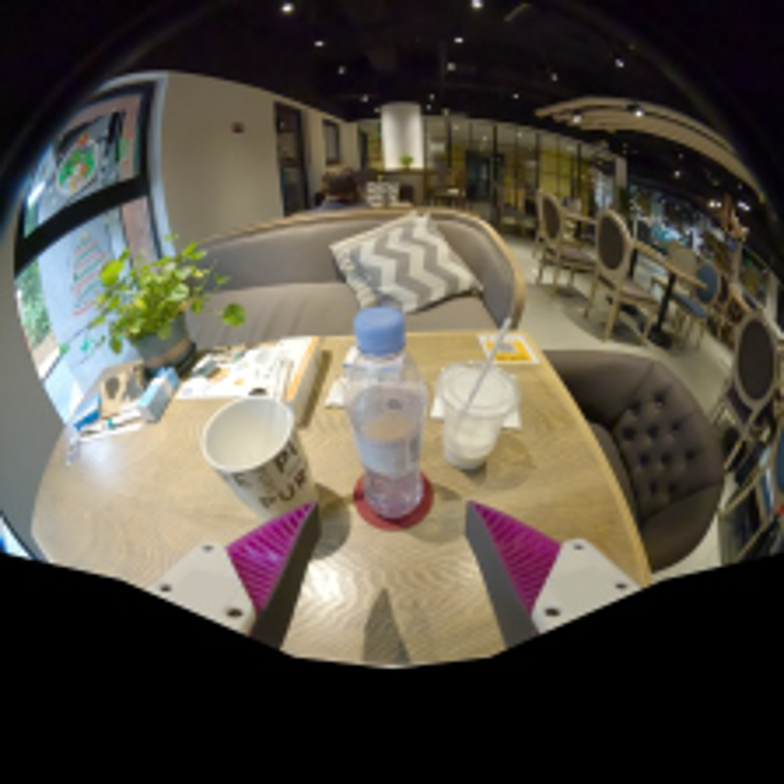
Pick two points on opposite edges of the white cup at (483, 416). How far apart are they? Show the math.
Actual size ~ 5.9 cm
Endpoints: (446, 416), (505, 416)
Apparent size = 505 - 446 = 59 px
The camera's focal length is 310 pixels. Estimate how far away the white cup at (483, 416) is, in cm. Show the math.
Depth = focal length * actual size / apparent size = 310 * 5.9 / 59 = 31.0 cm
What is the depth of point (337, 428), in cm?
41.3
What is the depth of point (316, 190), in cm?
387.3
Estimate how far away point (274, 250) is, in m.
1.273
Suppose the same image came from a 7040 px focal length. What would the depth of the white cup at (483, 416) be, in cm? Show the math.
Depth = focal length * actual size / apparent size = 7040 * 5.9 / 59 = 704.0 cm
